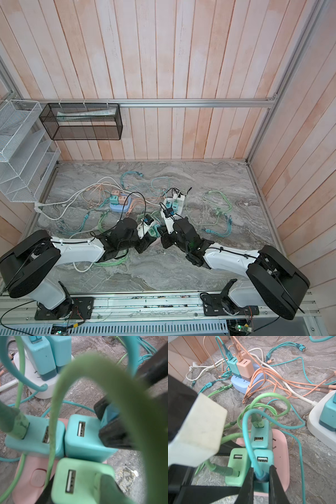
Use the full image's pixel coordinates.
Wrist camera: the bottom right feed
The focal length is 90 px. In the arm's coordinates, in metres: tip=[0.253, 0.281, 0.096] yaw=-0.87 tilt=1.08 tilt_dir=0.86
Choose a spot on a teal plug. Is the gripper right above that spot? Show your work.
Teal plug: pixel (263, 479)
Going straight down, the gripper lands at: (257, 471)
Offset right in the image ≈ 0.008 m
Offset up in the image ≈ -0.006 m
Image right, in the arm's axes = (cos(yaw), sin(yaw)) = (cos(-0.87), sin(-0.87)) = (0.645, -0.764)
Image up, in the arm's axes = (-sin(yaw), cos(yaw)) = (0.764, 0.645)
Move = offset right × image right + offset up × image up = 0.008 × (0.645, -0.764) + (-0.006) × (0.764, 0.645) = (0.001, -0.010) m
Goal = tip + move = (0.253, 0.281) + (0.001, -0.010) = (0.254, 0.271) m
Length of the move = √(0.001² + (-0.010)²) = 0.010 m
Lined up (within 0.02 m)? 0.010 < 0.02, so yes
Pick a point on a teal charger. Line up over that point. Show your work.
Teal charger: pixel (262, 459)
Going straight down, the gripper lands at: (257, 471)
Offset right in the image ≈ 0.005 m
Offset up in the image ≈ 0.012 m
Image right, in the arm's axes = (cos(yaw), sin(yaw)) = (cos(-0.87), sin(-0.87)) = (0.645, -0.764)
Image up, in the arm's axes = (-sin(yaw), cos(yaw)) = (0.764, 0.645)
Move = offset right × image right + offset up × image up = 0.005 × (0.645, -0.764) + 0.012 × (0.764, 0.645) = (0.012, 0.004) m
Goal = tip + move = (0.253, 0.281) + (0.012, 0.004) = (0.265, 0.285) m
Length of the move = √(0.012² + 0.004²) = 0.013 m
Already lined up (within 0.02 m)? 0.013 < 0.02, so yes
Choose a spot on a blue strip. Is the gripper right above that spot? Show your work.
Blue strip: pixel (238, 386)
Going straight down, the gripper lands at: (257, 471)
Offset right in the image ≈ -0.072 m
Offset up in the image ≈ 0.217 m
Image right, in the arm's axes = (cos(yaw), sin(yaw)) = (cos(-0.87), sin(-0.87)) = (0.645, -0.764)
Image up, in the arm's axes = (-sin(yaw), cos(yaw)) = (0.764, 0.645)
Move = offset right × image right + offset up × image up = -0.072 × (0.645, -0.764) + 0.217 × (0.764, 0.645) = (0.119, 0.195) m
Goal = tip + move = (0.253, 0.281) + (0.119, 0.195) = (0.372, 0.476) m
Length of the move = √(0.119² + 0.195²) = 0.228 m
Lined up (within 0.02 m)? 0.228 ≥ 0.02, so no
